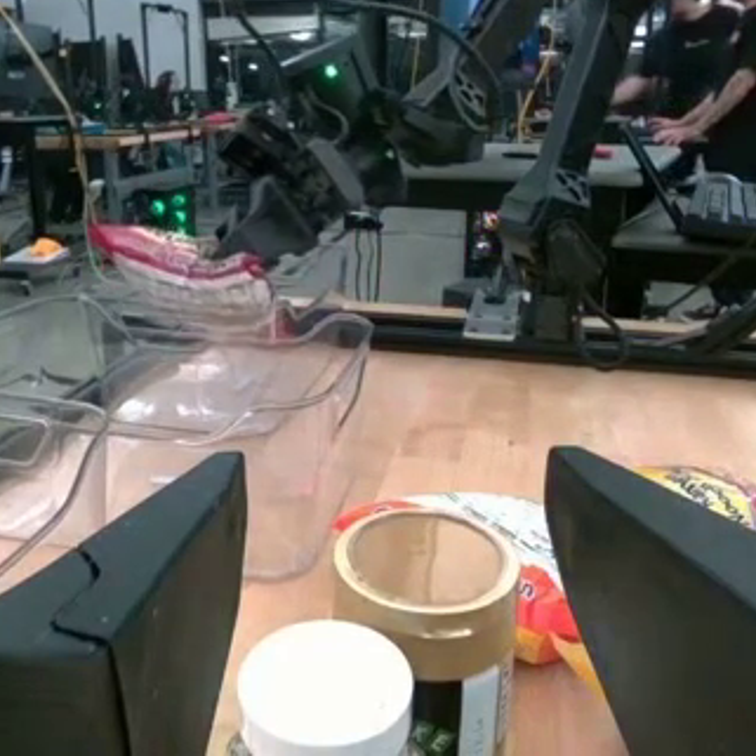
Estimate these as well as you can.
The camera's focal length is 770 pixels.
**Question:** tell me up or down in the wrist image to point at the white lid
**Answer:** down

**Question:** what correction lines the end effector up with the tan-lidded jar located at x=425, y=566? horizontal and vertical
Use centimetres. Roughly is fine. Leave out the unit. Use signs: + is right and up.
**Answer:** 2, -10

**Question:** Along the gripper's pointing direction, would the tan-lidded jar located at x=425, y=566 lie beyond a 20 cm advance? Return a boolean.
**Answer:** False

**Question:** how far ahead along the gripper direction is the white lid
Use centimetres. Roughly is fine. Leave out the unit.
**Answer:** 5

